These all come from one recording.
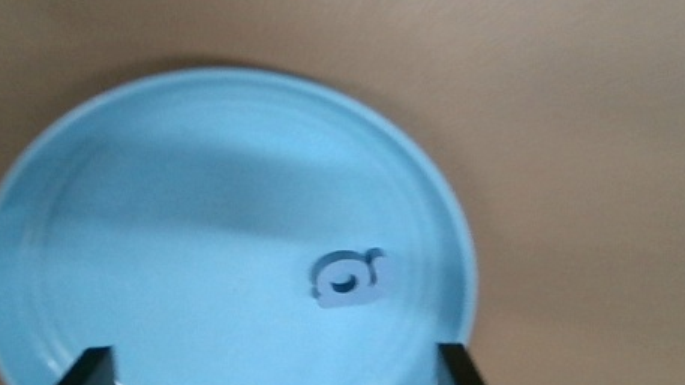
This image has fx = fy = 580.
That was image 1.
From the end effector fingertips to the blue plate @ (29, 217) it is 12 centimetres.
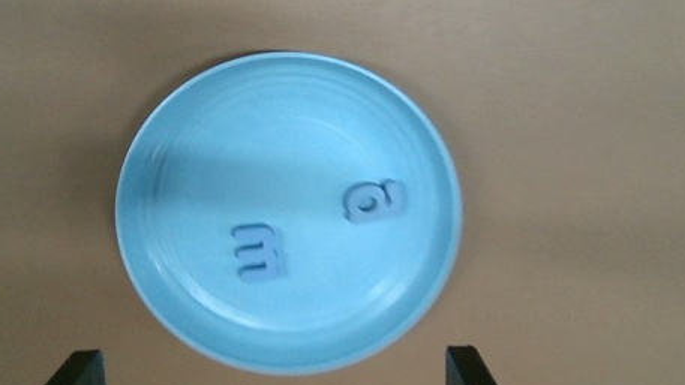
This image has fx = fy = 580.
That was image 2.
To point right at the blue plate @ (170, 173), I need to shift 7 centimetres left and 2 centimetres up.
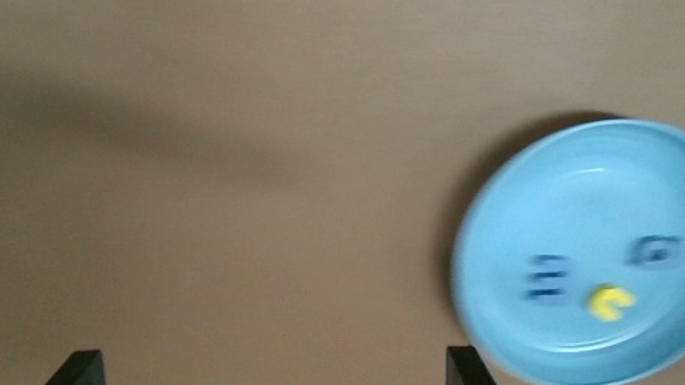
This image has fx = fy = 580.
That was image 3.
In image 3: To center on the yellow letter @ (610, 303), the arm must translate right.
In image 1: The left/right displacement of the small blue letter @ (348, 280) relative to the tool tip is 3 centimetres right.
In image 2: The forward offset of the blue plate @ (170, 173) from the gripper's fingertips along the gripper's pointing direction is 18 centimetres.
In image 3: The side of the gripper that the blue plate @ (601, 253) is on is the right.
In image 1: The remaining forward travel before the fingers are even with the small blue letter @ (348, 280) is 9 centimetres.
